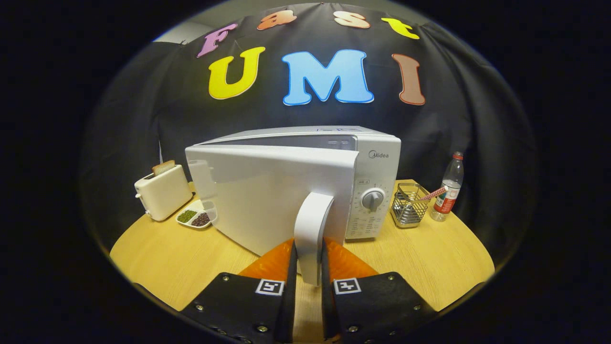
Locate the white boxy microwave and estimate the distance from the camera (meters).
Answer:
[333, 177], 0.111 meters

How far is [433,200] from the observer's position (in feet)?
1.291

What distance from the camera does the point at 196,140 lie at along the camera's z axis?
605 millimetres

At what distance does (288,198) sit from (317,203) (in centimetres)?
3.3

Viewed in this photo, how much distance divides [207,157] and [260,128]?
1.496 feet

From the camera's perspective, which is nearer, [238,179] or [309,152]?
[309,152]

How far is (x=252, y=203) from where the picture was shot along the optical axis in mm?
167

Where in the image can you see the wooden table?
(167, 258)

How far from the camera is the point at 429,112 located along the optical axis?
455 mm

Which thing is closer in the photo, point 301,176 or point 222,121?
point 301,176

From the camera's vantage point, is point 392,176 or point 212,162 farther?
point 392,176

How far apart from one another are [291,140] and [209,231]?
1.150 feet

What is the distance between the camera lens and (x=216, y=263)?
0.228 meters

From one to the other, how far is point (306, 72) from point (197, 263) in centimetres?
76.0

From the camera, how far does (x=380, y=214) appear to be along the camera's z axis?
0.825ft

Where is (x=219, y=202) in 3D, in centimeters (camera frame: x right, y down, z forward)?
(-14.3, 4.5, 21.6)

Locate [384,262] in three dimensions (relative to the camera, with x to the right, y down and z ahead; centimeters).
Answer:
(13.8, 17.9, 22.6)

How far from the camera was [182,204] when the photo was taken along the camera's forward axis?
1.445 feet

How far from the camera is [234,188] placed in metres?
0.173
